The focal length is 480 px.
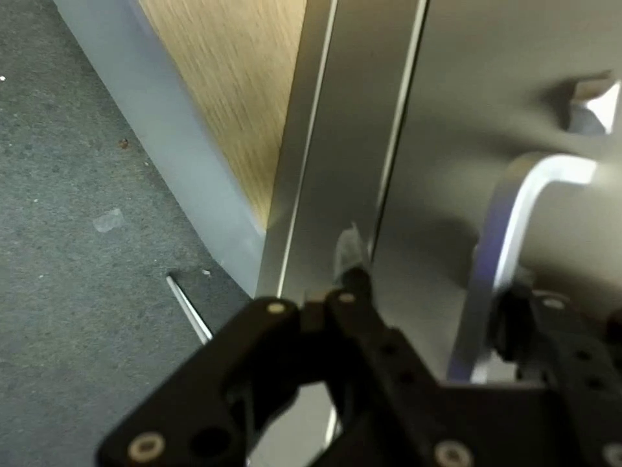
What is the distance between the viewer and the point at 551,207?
0.15 m

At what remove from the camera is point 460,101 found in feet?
0.59

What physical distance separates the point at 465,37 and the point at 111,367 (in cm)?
133.2

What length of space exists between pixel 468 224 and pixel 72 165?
1126 millimetres

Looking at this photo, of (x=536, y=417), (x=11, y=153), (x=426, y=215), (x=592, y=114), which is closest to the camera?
(x=536, y=417)

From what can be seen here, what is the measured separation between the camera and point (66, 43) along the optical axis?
1.05m

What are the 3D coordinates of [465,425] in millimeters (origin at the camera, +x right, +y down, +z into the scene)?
(24, 30, 74)

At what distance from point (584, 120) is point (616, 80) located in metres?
0.01

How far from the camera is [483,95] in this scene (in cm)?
17.1

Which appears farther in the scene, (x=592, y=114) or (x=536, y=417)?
(x=592, y=114)

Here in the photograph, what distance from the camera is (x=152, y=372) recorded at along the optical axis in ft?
4.45

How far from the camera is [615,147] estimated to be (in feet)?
0.45

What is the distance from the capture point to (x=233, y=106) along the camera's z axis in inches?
14.20

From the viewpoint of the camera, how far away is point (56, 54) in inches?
41.18

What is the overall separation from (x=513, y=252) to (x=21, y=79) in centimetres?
116.4

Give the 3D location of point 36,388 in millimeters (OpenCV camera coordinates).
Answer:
(-686, 387, 1212)

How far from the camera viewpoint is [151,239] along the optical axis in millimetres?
1247

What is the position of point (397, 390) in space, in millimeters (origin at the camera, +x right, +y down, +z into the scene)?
(15, 28, 83)

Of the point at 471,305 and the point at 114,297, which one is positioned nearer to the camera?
the point at 471,305

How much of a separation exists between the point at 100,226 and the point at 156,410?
119.6 cm

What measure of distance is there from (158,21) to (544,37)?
256 mm

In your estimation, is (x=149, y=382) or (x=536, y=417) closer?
(x=536, y=417)

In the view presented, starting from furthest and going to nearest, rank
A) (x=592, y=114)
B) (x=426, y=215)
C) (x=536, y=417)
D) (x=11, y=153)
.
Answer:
(x=11, y=153), (x=426, y=215), (x=592, y=114), (x=536, y=417)
